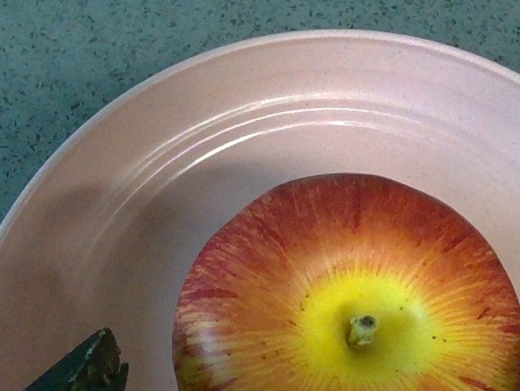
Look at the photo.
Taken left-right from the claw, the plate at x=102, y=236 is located 0.064 m left.
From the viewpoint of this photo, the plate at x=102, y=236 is 0.162 m away.
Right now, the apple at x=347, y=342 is 0.007 m from the gripper tips.
